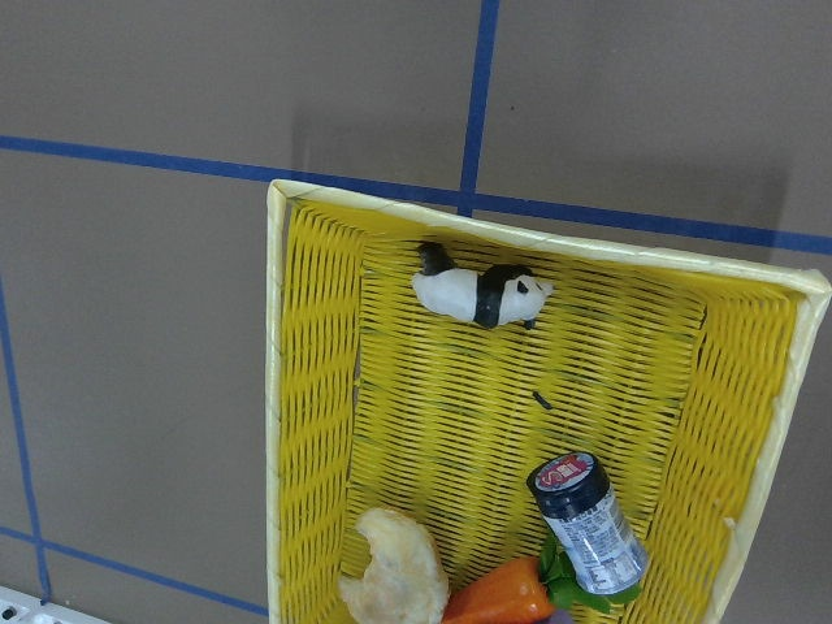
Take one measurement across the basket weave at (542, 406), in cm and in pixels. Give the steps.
True size ≈ 29.6 cm
Edges: (267, 402), (792, 410)
Apparent size = √((792 - 267)² + (410 - 402)²) = 525 px
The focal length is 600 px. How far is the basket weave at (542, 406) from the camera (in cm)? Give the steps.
Depth = focal length × true size / apparent size = 600 × 29.6 / 525 = 33.8 cm
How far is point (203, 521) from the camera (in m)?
0.529
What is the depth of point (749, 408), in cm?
31.8
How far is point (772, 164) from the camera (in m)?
0.331
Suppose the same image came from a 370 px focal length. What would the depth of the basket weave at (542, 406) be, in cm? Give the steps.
Depth = focal length × true size / apparent size = 370 × 29.6 / 525 = 20.9 cm
